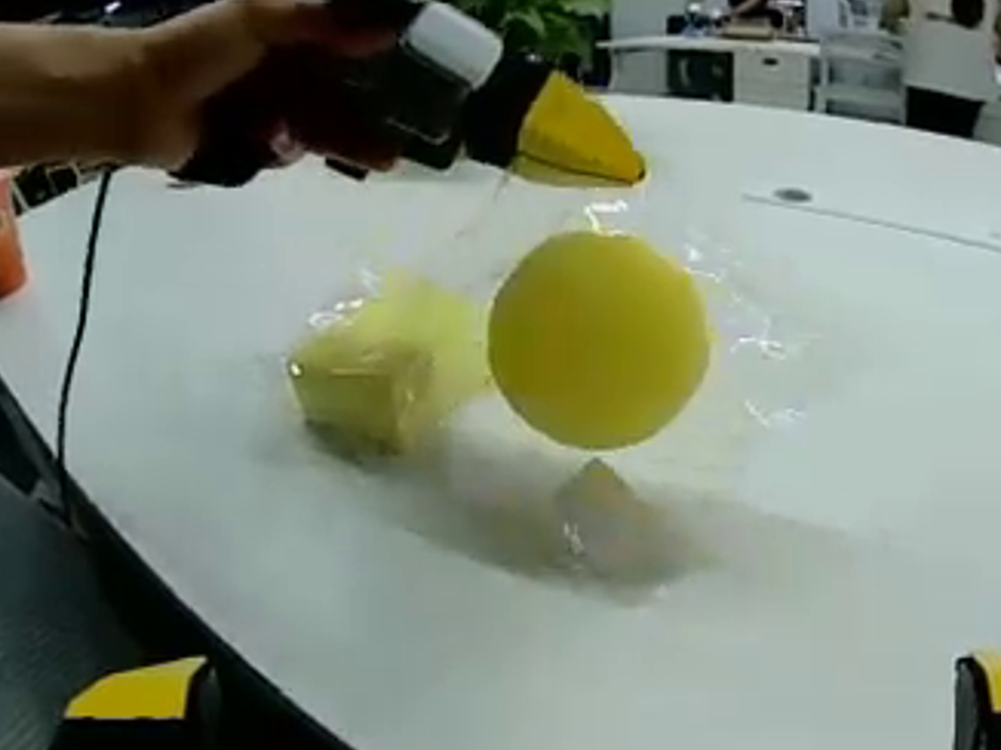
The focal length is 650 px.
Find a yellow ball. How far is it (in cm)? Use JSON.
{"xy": [594, 321], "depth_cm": 22.4}
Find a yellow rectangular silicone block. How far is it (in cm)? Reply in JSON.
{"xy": [403, 364], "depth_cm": 29.3}
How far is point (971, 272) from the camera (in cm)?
45.6
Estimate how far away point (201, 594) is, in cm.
22.4
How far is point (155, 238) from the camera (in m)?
0.674
